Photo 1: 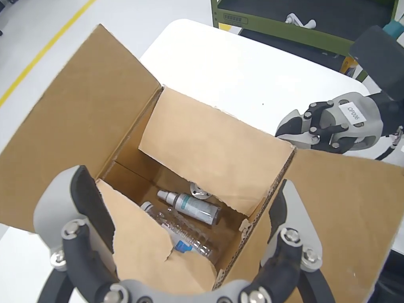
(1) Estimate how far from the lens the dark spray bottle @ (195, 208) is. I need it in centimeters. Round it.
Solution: 38cm.
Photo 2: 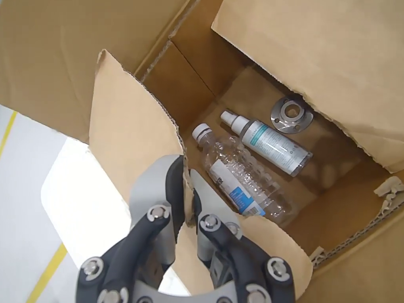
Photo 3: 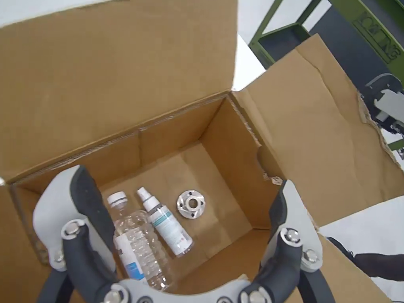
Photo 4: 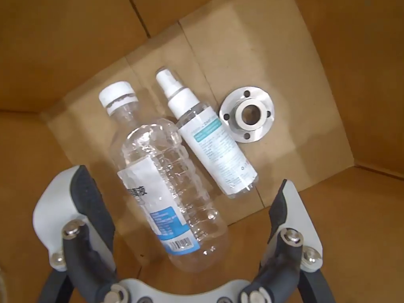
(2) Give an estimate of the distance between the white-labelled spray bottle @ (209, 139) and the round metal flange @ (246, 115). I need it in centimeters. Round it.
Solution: 6cm.
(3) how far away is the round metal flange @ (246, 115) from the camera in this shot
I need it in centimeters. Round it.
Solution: 20cm.
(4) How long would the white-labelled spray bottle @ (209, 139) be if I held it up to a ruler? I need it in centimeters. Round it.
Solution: 15cm.
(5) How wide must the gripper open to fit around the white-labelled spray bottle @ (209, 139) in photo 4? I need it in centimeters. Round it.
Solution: 4cm.
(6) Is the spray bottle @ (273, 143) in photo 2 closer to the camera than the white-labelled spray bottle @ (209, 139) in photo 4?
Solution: No.
